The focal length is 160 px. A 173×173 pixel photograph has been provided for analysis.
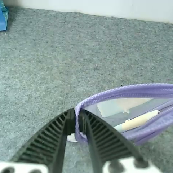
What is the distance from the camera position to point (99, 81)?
0.380 metres

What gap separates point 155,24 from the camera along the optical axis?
1.548ft

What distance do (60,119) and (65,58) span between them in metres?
0.311

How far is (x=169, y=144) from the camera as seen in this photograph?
0.313 metres

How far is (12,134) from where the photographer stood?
0.312 meters

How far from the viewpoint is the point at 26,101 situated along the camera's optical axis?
1.141 feet

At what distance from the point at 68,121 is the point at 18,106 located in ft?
0.846

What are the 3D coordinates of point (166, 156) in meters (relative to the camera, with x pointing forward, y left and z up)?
(0.306, -0.148, -0.130)

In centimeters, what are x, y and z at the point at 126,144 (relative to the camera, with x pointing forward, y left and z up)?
(8.7, -2.1, -3.0)

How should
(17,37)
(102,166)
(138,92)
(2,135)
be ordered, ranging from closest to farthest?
1. (102,166)
2. (138,92)
3. (2,135)
4. (17,37)

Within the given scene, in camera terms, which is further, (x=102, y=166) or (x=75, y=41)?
(x=75, y=41)

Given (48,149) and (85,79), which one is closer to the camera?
(48,149)

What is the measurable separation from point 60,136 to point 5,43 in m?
0.398

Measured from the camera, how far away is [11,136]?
310 mm

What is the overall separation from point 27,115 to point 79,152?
127mm

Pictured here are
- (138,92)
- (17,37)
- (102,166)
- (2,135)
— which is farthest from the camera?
(17,37)

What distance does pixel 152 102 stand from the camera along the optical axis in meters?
0.161

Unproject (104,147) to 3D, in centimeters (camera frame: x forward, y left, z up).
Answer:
(8.8, -1.0, -3.3)

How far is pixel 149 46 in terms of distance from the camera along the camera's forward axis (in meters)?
0.439

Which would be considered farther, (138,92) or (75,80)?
(75,80)

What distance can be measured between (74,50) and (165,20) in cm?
30.7

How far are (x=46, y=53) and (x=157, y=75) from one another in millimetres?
278

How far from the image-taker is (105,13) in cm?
51.1
